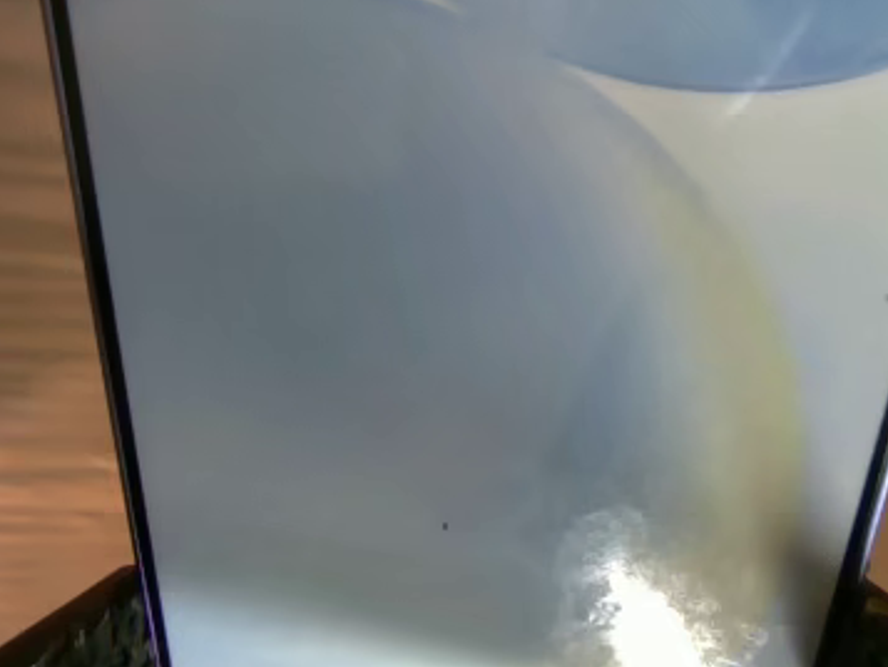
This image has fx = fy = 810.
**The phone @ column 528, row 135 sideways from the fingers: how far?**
0.1in right

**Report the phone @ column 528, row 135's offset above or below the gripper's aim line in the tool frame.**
2.2in up

